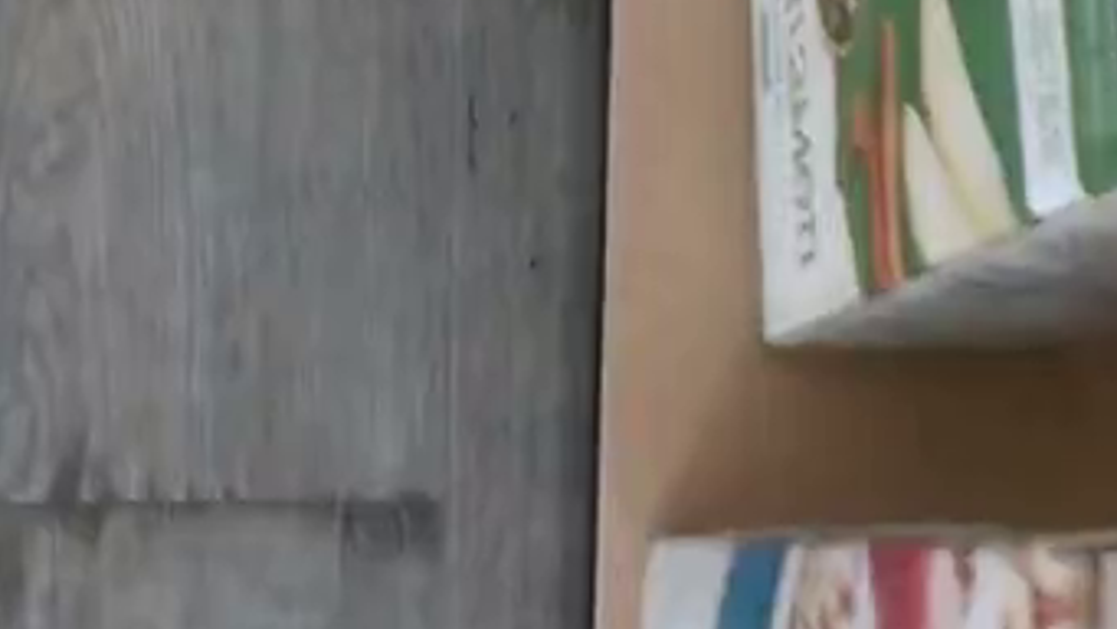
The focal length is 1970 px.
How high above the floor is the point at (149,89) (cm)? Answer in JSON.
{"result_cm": 0.0}
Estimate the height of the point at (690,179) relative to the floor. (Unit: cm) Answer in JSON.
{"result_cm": 7.9}
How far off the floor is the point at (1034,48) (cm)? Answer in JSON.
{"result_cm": 23.8}
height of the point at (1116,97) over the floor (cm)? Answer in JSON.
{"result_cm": 26.0}
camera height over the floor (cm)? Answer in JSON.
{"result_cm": 44.6}
